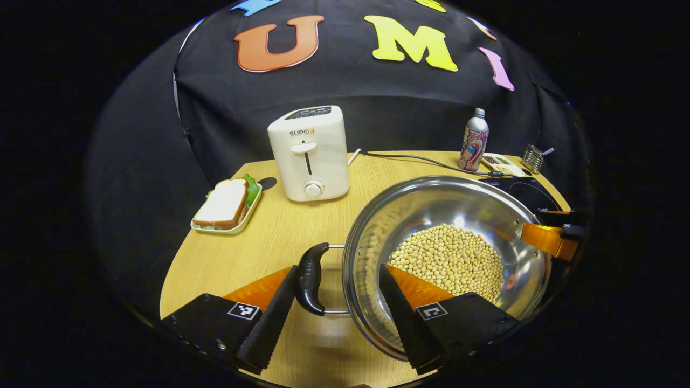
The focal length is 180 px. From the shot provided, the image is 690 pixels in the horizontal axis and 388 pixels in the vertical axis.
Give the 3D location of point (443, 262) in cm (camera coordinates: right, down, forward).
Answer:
(12.6, 9.4, 17.6)

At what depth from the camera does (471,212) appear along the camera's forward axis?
0.681ft

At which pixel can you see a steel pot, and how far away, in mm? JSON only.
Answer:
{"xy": [459, 210], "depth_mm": 215}

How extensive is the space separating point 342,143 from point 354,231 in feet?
0.523

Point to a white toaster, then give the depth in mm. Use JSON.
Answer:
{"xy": [310, 153], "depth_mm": 237}

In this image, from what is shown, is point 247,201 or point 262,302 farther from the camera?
point 247,201

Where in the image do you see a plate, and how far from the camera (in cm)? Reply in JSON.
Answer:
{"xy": [236, 228], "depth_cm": 23.7}

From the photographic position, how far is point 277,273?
0.405 ft

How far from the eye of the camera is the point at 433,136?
0.543 metres

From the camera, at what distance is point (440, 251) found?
0.189m

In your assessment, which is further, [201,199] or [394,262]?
[201,199]

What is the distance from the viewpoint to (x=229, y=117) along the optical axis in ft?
1.361

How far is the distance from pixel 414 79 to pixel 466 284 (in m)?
0.646

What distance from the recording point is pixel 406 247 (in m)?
0.204

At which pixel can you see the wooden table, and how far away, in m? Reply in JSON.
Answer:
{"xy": [259, 242], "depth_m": 0.233}

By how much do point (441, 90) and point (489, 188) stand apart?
504mm

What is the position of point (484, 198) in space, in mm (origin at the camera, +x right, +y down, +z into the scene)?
(206, 1, 190)

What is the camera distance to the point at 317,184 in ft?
0.888

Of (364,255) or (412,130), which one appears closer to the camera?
(364,255)

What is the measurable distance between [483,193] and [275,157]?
321mm

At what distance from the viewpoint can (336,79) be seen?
1.352 feet
